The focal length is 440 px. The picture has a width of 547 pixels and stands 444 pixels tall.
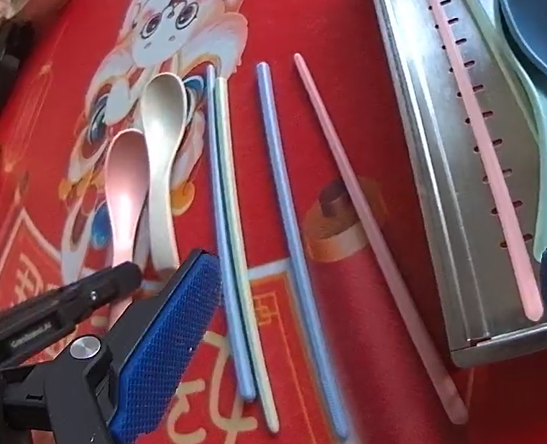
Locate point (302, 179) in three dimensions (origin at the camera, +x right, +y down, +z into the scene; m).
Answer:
(0.016, -0.023, 0.241)

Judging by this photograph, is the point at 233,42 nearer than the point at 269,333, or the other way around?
the point at 269,333

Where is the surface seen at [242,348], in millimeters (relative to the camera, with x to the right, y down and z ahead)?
(-18, 67, 232)

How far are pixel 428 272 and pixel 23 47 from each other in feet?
2.305

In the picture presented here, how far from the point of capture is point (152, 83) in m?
0.313

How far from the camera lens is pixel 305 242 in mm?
231

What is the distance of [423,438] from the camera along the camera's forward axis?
0.566ft

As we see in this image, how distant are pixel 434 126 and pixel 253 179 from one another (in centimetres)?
11.0

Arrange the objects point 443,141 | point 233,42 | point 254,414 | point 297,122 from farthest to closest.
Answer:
1. point 233,42
2. point 297,122
3. point 254,414
4. point 443,141

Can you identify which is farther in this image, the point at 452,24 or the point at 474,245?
the point at 452,24

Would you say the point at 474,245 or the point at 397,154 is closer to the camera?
the point at 474,245

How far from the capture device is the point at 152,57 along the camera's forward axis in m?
0.368

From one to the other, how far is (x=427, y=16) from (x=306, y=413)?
22.3 centimetres

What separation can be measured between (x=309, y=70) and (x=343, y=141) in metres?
0.059

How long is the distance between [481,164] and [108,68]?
372mm

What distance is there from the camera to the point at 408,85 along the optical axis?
0.173 metres

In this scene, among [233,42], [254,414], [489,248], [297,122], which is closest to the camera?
[489,248]

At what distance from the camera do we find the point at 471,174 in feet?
0.612

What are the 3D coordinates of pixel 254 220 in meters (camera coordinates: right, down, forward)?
(-0.011, -0.001, 0.253)

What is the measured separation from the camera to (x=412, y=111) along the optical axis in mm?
168

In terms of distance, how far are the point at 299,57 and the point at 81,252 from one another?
0.238 meters

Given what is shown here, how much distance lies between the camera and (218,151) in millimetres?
280

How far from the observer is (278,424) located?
214 mm
